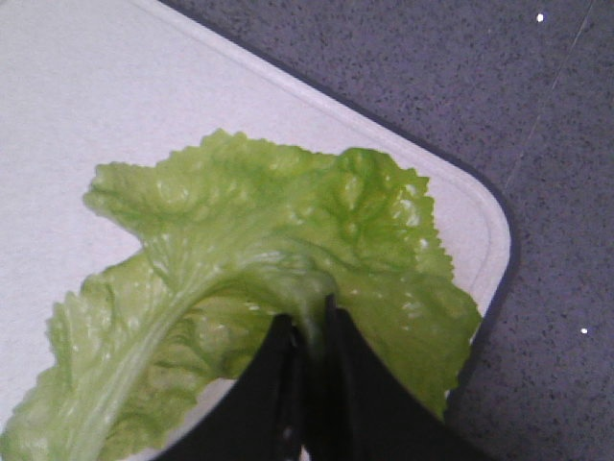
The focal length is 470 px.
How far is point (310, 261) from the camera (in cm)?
13.0
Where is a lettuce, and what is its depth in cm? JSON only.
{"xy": [252, 230], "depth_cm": 13.8}
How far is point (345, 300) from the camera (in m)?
0.130
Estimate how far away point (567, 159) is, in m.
0.251
